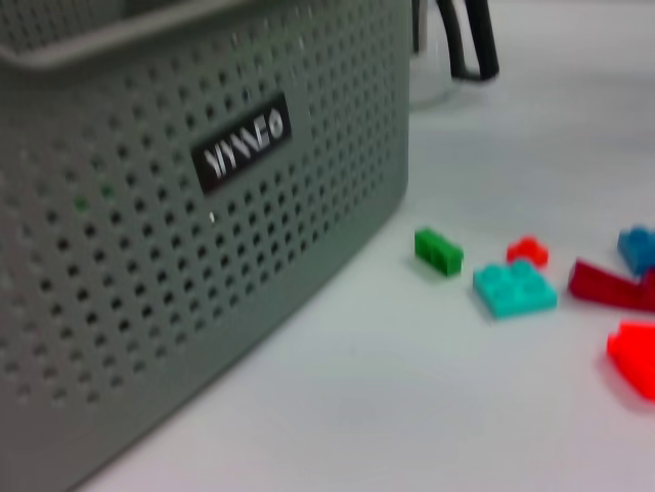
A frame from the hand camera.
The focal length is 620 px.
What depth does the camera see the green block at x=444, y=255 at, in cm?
Around 34.1 centimetres

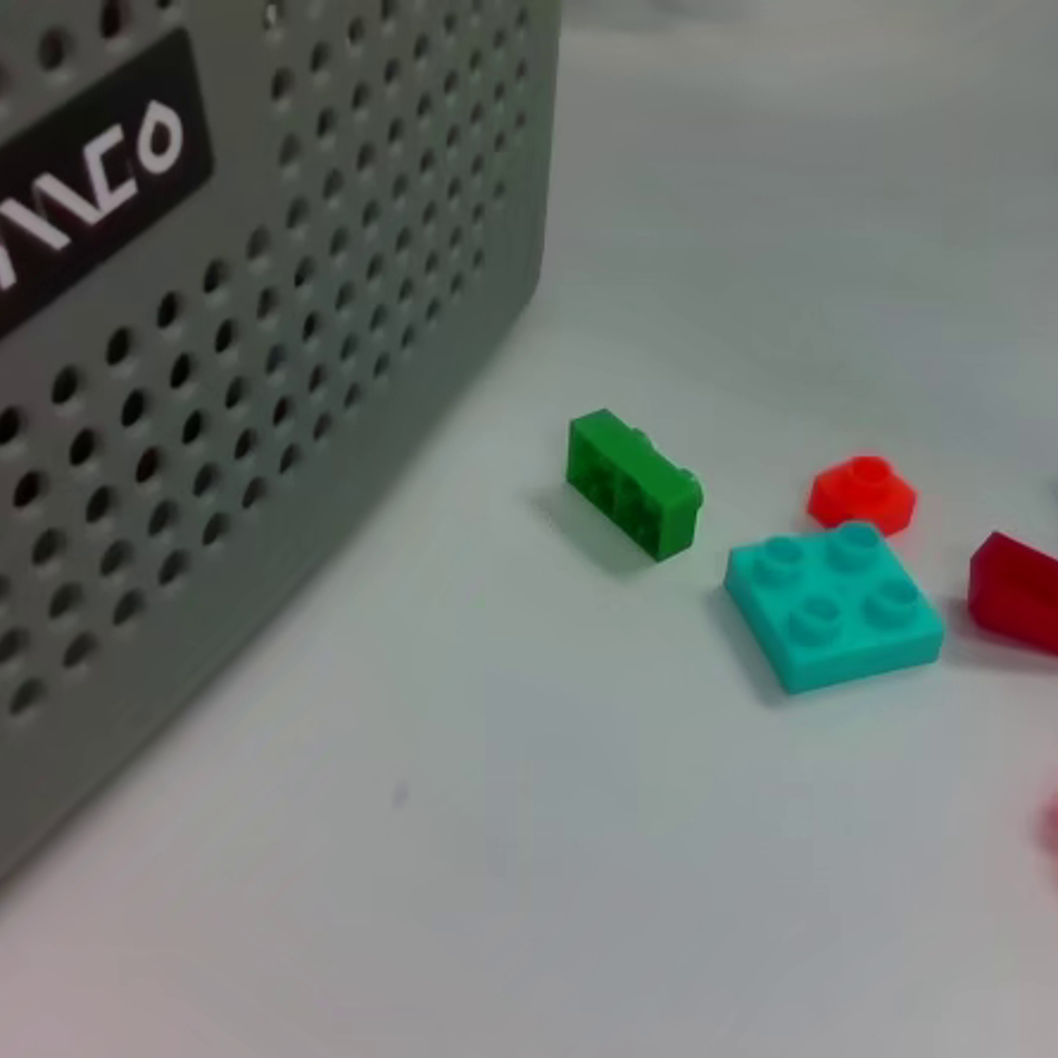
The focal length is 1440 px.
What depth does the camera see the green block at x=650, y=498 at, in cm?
Around 28.4 centimetres

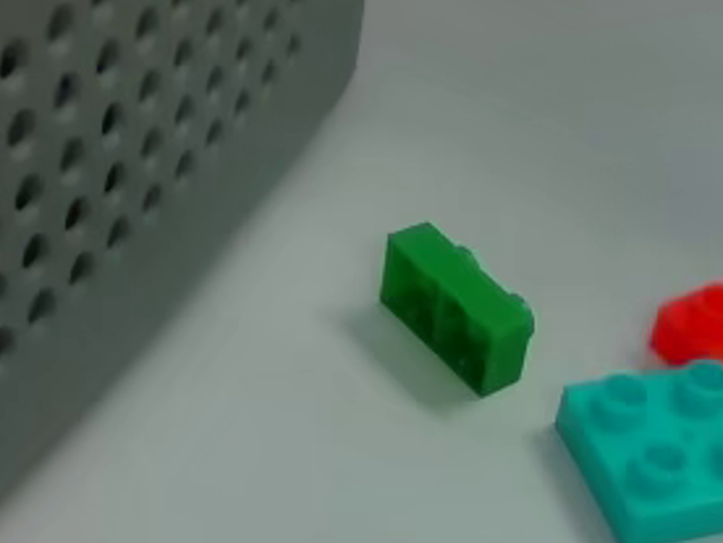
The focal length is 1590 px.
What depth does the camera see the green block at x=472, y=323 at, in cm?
Around 28.1 centimetres

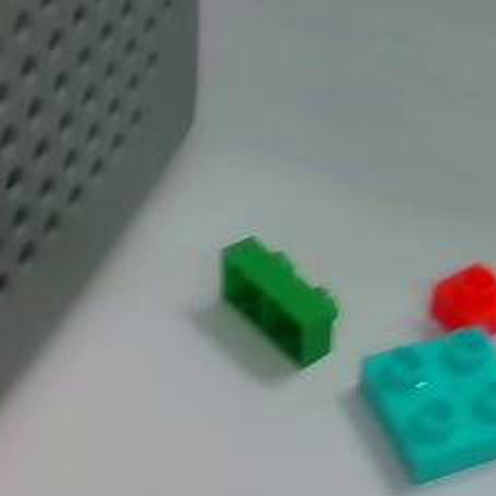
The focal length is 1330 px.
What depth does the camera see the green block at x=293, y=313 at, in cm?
Around 30.6 centimetres

